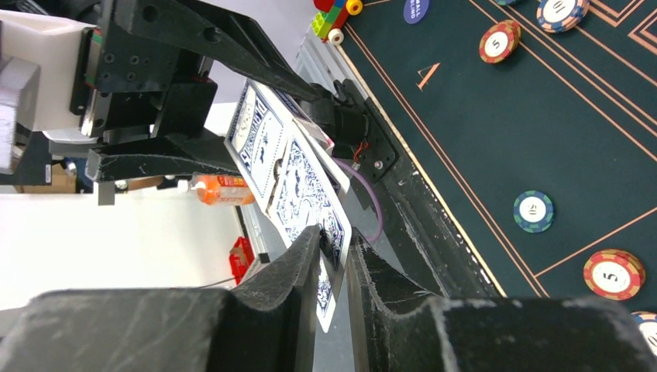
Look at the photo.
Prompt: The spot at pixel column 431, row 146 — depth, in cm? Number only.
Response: 47.0

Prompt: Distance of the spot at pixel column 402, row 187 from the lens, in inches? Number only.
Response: 20.2

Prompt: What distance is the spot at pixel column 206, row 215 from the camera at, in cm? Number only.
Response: 294.8

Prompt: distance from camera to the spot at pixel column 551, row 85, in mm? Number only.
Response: 345

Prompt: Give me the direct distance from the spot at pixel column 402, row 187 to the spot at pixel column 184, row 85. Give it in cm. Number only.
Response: 36.2

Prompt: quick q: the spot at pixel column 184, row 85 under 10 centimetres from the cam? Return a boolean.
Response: false

